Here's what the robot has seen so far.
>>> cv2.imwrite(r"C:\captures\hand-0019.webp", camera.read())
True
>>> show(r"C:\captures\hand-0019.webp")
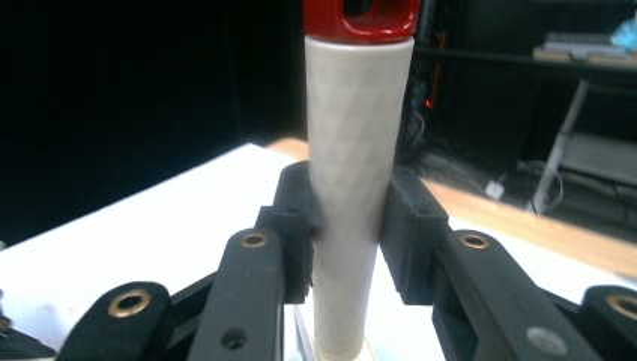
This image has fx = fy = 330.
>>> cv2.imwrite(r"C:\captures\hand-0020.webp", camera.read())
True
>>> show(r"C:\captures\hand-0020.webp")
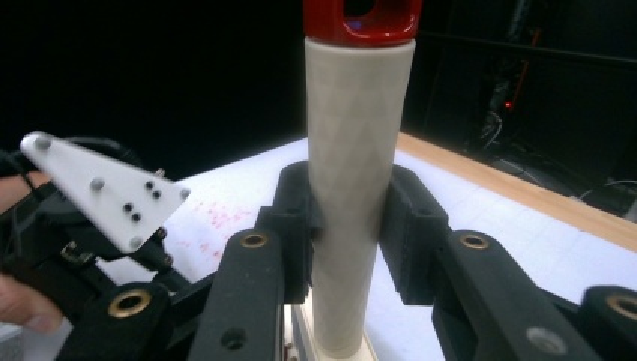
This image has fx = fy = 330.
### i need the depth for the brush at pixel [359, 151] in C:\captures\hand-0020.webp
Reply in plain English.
About 0.08 m.

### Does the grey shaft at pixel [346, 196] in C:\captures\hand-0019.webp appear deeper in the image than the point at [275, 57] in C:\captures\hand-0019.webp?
no

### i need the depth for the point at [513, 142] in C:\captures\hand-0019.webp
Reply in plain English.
1.59 m from the camera.

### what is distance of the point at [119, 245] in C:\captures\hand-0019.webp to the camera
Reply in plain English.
Close to 0.36 m.

